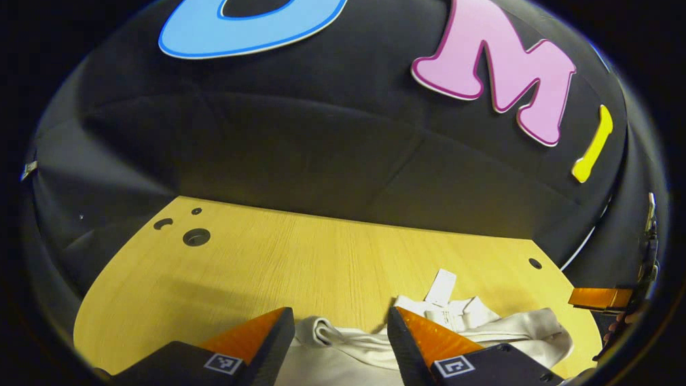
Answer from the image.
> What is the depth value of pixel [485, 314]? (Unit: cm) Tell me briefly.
23.6 cm.
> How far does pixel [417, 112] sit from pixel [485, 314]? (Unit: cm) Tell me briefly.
Roughly 36.9 cm.
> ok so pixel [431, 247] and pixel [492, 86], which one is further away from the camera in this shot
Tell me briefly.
Farther: pixel [431, 247]
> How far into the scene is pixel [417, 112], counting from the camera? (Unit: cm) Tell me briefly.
About 29.2 cm.
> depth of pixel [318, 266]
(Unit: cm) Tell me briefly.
Maybe 32.9 cm.
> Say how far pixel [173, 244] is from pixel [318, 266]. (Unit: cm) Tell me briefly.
~27.2 cm
